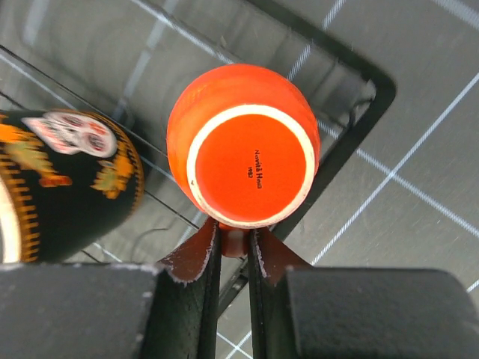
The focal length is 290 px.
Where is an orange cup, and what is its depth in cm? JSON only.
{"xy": [243, 136], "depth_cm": 8.3}
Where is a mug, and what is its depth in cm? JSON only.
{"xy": [72, 179], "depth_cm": 16.2}
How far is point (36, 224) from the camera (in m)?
0.138
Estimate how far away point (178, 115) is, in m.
0.098
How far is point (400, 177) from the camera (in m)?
0.217
